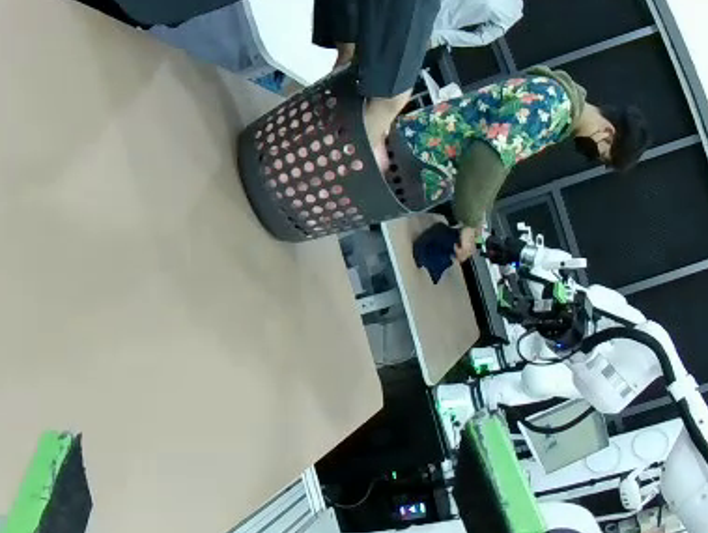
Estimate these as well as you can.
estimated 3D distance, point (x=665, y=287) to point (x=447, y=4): 273 cm
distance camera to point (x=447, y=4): 314 cm
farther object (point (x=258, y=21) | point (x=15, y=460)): point (x=258, y=21)
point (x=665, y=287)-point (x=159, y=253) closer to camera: point (x=159, y=253)
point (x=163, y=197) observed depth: 73 cm
